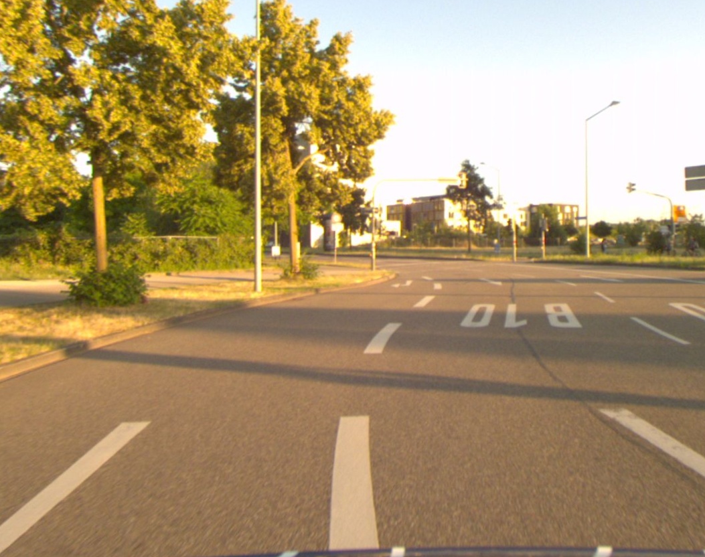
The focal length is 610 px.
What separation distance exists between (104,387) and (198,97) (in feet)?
22.0

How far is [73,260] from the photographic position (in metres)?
30.7

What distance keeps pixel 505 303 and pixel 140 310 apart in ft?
28.4

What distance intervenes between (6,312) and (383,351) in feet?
32.8

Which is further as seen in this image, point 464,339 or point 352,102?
point 352,102

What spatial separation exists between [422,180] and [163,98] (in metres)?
25.3

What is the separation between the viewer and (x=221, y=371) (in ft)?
27.1

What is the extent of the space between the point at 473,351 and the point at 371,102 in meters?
18.1

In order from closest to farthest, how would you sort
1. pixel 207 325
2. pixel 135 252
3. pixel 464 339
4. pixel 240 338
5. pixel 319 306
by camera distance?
1. pixel 464 339
2. pixel 240 338
3. pixel 207 325
4. pixel 319 306
5. pixel 135 252

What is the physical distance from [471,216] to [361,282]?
5210 centimetres

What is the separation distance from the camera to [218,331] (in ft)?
38.8

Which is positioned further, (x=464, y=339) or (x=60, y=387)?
(x=464, y=339)

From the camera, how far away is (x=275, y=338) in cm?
1076

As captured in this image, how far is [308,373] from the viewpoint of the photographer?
7883 millimetres

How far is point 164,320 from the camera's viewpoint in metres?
12.8

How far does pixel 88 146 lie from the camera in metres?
13.4

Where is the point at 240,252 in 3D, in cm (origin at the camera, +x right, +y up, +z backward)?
(-667, 164, -3778)

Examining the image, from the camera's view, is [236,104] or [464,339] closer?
[464,339]

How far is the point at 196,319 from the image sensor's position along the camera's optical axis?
13.0m

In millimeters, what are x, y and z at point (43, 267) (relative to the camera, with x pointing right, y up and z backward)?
(-12535, 514, -26119)

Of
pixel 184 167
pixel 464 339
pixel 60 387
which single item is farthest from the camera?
pixel 184 167

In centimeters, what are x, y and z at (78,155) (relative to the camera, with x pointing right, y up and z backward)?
(-577, 265, -1338)

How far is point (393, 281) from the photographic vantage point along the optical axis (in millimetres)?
26249
